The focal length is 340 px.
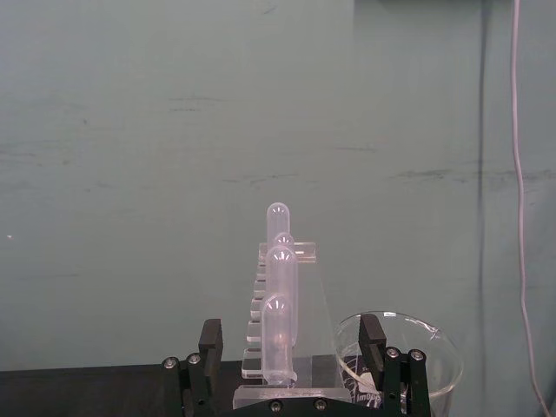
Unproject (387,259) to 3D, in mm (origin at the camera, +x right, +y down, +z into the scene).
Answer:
(216, 97, 664)

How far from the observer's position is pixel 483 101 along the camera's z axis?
0.58 m

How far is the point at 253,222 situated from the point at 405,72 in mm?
362

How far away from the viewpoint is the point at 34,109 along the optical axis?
1.789 feet

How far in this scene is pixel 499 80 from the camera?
577 mm

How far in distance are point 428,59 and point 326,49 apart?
17.2 centimetres

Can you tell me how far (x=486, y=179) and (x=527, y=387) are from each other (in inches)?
22.49

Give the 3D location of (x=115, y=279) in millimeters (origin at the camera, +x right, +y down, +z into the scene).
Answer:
(-312, 135, 658)

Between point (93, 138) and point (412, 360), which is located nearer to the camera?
point (412, 360)

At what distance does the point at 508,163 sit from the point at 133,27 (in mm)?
679

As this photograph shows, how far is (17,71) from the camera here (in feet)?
1.72

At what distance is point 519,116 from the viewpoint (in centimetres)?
59.8

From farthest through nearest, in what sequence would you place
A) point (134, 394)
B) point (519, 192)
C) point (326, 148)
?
1. point (519, 192)
2. point (326, 148)
3. point (134, 394)

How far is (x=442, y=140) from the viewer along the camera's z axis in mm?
599

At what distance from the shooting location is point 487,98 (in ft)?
1.91

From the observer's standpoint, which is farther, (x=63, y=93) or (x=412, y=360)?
(x=63, y=93)

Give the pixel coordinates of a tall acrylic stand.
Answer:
[280, 306]

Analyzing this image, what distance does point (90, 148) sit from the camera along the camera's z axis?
57.0cm
